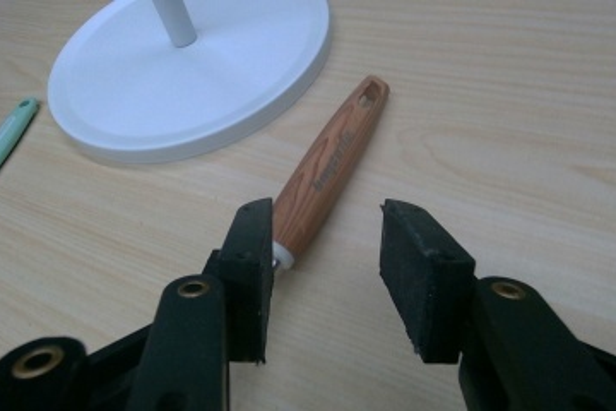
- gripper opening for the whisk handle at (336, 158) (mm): 24
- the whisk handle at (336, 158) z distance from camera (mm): 178
